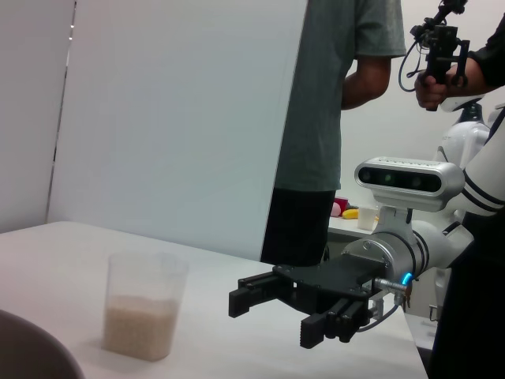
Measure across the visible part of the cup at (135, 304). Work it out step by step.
True size ~ 6.2 cm
Edges: (105, 302), (178, 309)
Size in pixels = sqrt((178 - 105)**2 + (309 - 302)**2) = 73 px
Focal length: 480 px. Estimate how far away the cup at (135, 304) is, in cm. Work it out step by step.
Distance from the camera = focal length * true size / size in pixels = 480 * 6.2 / 73 = 40.8 cm
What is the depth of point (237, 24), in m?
0.788
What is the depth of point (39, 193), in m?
0.828
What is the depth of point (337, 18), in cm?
86.8
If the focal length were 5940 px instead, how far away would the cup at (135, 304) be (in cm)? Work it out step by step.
Distance from the camera = focal length * true size / size in pixels = 5940 * 6.2 / 73 = 504.5 cm
